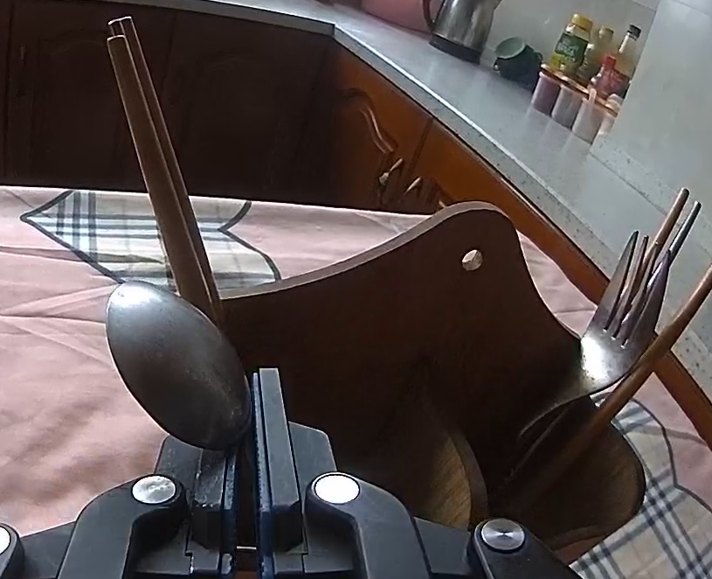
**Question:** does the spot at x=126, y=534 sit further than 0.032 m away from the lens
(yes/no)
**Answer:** yes

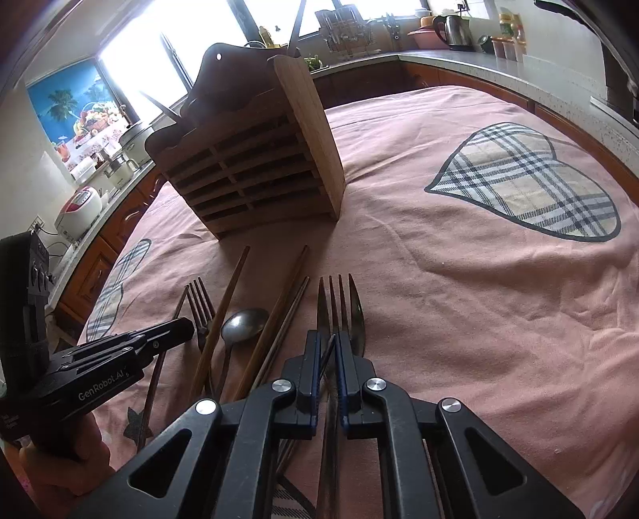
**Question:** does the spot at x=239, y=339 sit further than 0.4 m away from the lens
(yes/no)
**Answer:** no

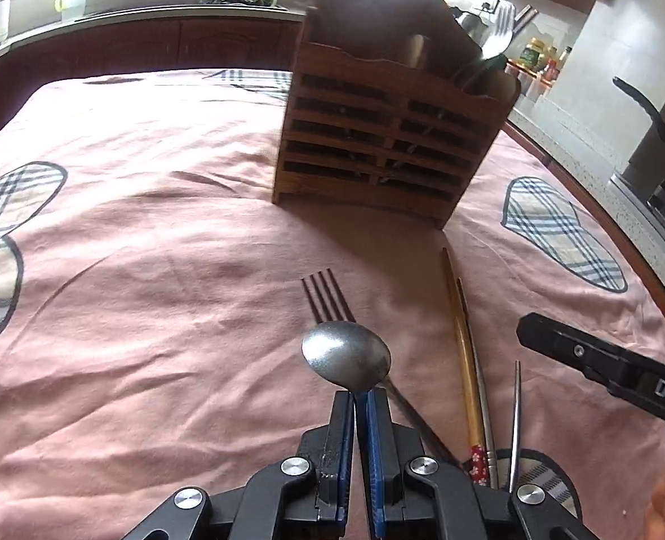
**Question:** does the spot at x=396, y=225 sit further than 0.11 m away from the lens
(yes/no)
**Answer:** yes

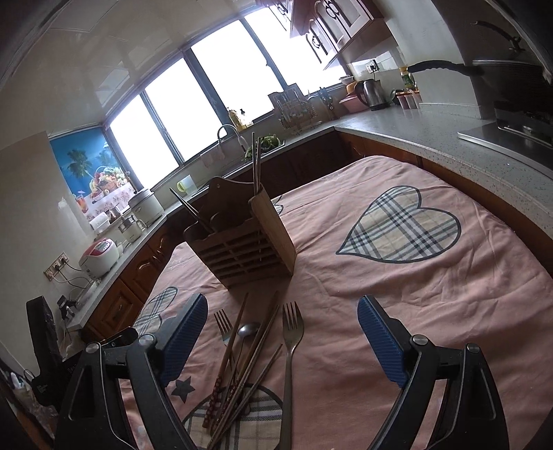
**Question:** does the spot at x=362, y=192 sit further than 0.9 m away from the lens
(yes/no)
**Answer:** no

